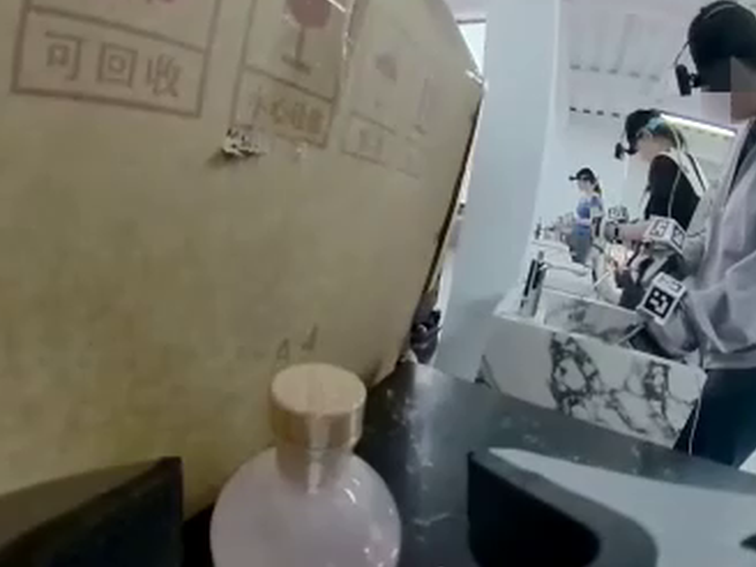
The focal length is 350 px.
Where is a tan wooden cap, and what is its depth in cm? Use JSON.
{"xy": [319, 404], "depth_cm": 10.1}
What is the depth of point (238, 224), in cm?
12.6
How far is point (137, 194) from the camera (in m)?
0.091
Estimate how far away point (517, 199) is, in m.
1.114
